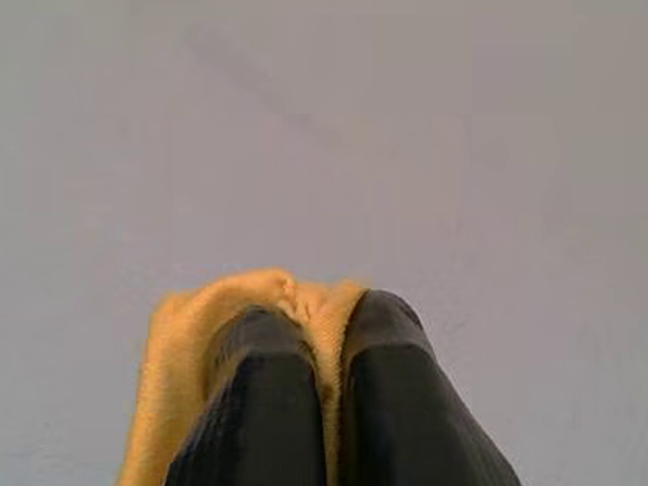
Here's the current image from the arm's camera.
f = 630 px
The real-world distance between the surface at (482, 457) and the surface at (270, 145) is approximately 42 cm.
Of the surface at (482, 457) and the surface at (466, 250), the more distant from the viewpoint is the surface at (466, 250).
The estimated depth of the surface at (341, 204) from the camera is 47 cm.
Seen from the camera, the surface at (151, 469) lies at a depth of 9 cm.
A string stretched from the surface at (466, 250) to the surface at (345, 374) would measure 40 cm.
